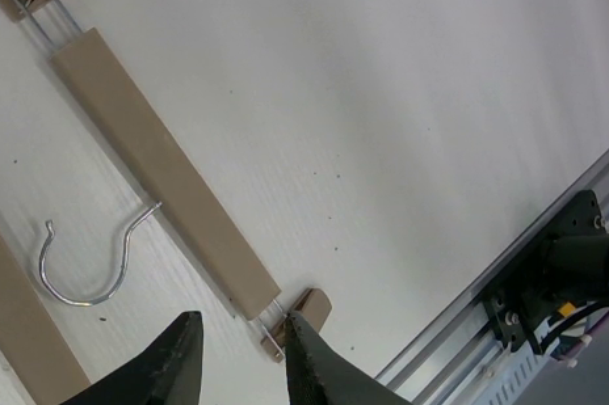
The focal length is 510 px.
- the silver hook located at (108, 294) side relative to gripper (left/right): Left
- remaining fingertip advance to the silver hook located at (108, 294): 8.8 centimetres
